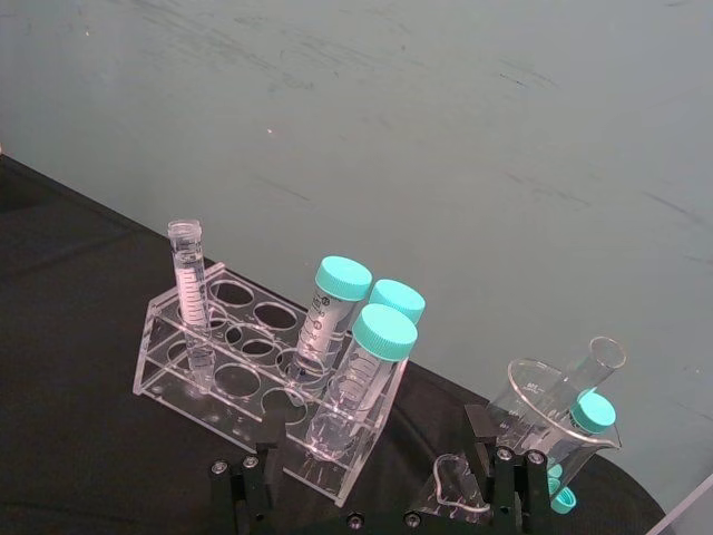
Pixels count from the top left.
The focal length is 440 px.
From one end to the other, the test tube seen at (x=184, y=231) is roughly 11 centimetres.
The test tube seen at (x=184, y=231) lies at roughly 25 centimetres from the camera.
